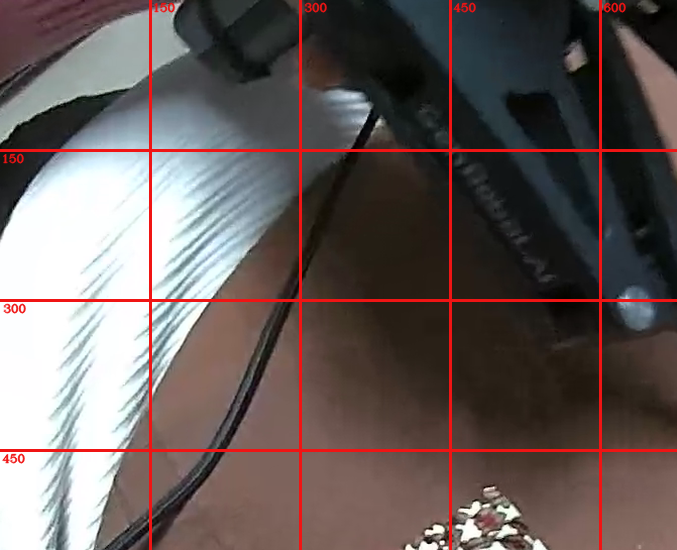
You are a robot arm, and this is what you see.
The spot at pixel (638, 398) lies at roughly 5.7in from the camera.
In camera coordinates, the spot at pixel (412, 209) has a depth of 8.9in.
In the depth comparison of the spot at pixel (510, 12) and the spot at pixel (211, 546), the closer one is the spot at pixel (510, 12).
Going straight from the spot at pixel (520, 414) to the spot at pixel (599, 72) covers 3.6in.
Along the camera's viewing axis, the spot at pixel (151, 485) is 7.1in out.
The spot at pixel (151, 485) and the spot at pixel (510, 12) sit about 6.4in from each other.
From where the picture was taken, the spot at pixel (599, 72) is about 4.0in away.
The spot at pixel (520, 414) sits 6.1in from the camera.
